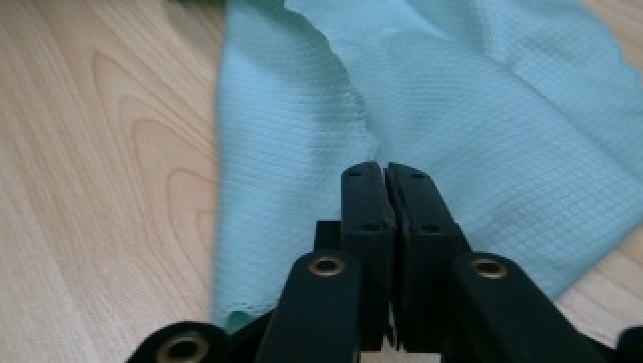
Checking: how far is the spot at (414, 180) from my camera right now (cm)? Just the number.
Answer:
9.7
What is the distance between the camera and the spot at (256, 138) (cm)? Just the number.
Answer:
15.3
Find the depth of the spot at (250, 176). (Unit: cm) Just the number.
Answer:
14.2
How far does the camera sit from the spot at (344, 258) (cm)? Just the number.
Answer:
7.3
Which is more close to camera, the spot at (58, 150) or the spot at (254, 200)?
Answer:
spot at (254, 200)
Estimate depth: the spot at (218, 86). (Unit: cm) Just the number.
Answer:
17.7
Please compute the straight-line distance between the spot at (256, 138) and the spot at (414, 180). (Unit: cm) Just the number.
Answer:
7.2
